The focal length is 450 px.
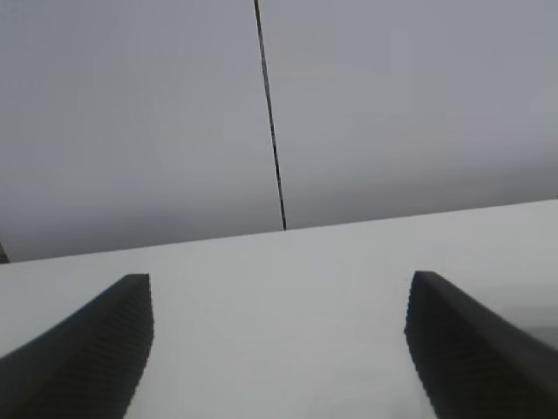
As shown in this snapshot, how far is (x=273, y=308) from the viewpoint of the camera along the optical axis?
1.441ft

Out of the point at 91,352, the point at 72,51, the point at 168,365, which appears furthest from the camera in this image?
the point at 72,51

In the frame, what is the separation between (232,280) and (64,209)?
26.1 centimetres

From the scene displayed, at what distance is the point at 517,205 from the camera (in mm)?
537

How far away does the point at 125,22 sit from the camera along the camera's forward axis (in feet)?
1.57

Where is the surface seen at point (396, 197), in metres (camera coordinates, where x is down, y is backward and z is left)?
(0.000, -0.623, -0.154)

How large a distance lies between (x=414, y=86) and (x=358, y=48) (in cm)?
8.6

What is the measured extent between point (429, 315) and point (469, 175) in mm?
554

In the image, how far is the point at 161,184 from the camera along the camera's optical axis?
580 mm

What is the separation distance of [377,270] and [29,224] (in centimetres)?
45.1

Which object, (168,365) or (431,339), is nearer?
(431,339)

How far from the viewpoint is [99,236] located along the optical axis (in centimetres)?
61.1

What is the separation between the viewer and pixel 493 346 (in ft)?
0.27

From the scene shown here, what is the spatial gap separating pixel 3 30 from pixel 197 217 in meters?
0.30

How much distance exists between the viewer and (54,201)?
580mm

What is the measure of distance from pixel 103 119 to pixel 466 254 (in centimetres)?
43.3

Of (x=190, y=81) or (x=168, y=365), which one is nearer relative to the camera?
(x=168, y=365)

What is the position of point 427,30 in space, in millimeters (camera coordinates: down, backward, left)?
(-187, -505, -159)

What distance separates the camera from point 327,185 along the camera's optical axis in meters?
0.60

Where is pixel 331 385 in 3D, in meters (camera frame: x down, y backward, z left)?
(0.147, -0.354, -0.037)

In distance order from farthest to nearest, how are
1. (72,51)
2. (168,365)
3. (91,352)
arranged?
(72,51) > (168,365) > (91,352)

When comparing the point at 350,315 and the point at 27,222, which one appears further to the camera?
the point at 27,222

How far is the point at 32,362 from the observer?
7.8cm
